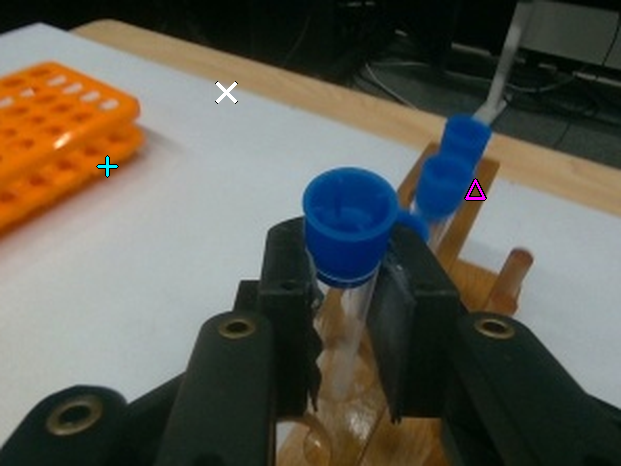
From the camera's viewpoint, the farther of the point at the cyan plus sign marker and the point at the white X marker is the point at the white X marker.
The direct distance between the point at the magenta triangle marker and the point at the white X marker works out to 12.2 inches.
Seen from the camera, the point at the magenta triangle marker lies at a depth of 7.9 inches.
